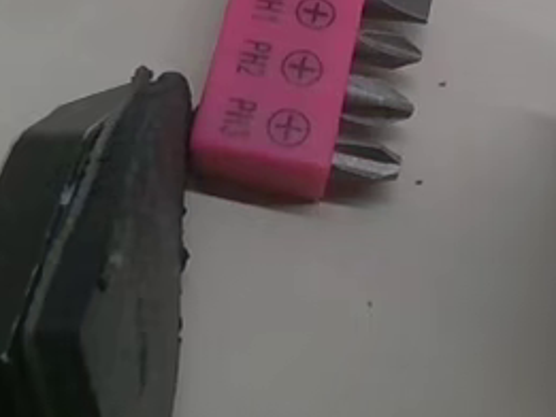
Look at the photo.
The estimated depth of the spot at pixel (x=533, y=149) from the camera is 0.108 m.
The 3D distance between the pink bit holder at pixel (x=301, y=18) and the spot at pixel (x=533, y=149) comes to 0.035 m.
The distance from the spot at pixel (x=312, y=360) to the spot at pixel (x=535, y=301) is 0.027 m.
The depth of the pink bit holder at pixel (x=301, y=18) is 0.101 m.
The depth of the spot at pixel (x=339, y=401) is 0.094 m.
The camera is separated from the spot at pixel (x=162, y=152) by 0.091 m.
